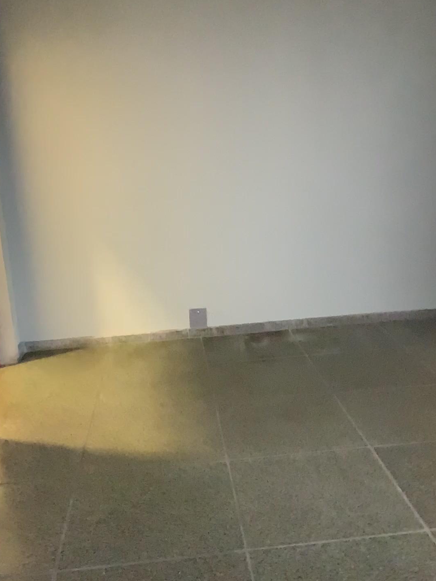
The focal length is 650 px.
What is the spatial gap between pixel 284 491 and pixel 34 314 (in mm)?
2765

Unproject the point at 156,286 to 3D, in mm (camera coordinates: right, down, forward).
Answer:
(-463, -26, 4885)

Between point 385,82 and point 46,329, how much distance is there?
3.11 meters

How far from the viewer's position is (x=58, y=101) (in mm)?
4520

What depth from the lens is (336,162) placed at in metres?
4.79

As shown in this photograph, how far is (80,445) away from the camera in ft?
10.7

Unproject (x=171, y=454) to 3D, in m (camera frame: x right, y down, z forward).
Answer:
(-0.22, 0.79, 3.13)

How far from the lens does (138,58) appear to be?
14.8 feet

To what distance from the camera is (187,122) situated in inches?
183

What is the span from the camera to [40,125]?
454 cm

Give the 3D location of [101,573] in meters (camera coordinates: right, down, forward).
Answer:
(-0.41, 0.99, 2.28)

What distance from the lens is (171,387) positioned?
13.1 ft

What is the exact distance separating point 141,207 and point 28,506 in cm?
253

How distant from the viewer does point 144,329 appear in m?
4.95

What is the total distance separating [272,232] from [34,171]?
5.84 ft

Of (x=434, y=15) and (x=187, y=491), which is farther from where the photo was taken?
(x=434, y=15)

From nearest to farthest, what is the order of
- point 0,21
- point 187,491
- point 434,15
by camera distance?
point 187,491 < point 0,21 < point 434,15

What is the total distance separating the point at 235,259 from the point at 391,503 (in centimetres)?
261

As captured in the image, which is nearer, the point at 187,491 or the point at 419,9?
the point at 187,491

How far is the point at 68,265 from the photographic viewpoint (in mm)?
4786

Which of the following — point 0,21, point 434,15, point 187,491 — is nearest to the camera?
point 187,491

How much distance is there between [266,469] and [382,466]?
0.52 metres
